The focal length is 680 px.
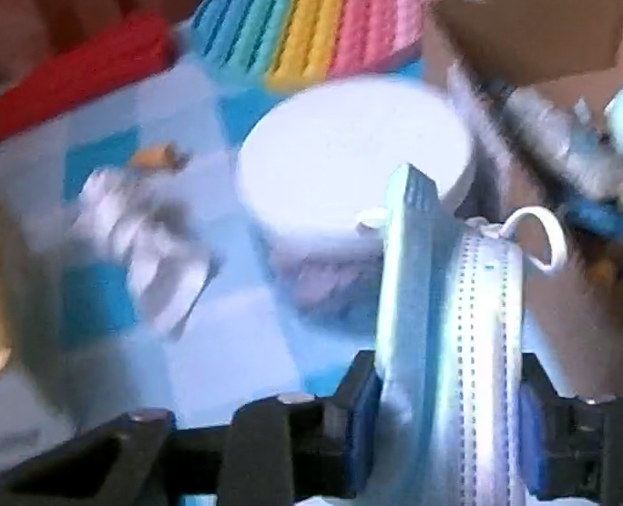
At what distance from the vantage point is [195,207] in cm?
36.8

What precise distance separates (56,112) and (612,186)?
37.1 centimetres

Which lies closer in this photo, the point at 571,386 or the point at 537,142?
the point at 571,386

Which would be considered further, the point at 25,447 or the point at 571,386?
the point at 25,447

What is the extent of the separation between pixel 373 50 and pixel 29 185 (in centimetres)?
24.1

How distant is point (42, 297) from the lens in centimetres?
33.2

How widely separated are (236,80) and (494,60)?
0.170 meters

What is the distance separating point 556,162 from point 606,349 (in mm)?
124

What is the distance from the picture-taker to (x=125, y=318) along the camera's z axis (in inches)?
12.75

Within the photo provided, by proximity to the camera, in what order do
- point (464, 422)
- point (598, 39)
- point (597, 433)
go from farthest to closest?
1. point (598, 39)
2. point (464, 422)
3. point (597, 433)

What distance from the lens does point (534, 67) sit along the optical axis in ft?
1.220

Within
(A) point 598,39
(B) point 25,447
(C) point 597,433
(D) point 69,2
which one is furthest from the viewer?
(D) point 69,2

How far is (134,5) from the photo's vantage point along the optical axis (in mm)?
780

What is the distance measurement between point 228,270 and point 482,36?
0.185m

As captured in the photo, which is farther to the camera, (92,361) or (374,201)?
(92,361)

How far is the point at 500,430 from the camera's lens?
5.09 inches

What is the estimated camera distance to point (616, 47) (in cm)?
37.1

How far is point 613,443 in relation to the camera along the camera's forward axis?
0.262 feet

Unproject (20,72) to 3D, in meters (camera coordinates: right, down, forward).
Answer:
(-0.274, -0.157, 0.569)

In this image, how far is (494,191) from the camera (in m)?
0.278

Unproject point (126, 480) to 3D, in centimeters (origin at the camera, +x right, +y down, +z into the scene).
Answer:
(-2.4, 2.8, 7.8)

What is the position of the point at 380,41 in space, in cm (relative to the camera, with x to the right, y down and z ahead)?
(4.3, -14.0, 43.3)

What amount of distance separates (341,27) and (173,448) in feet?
1.333
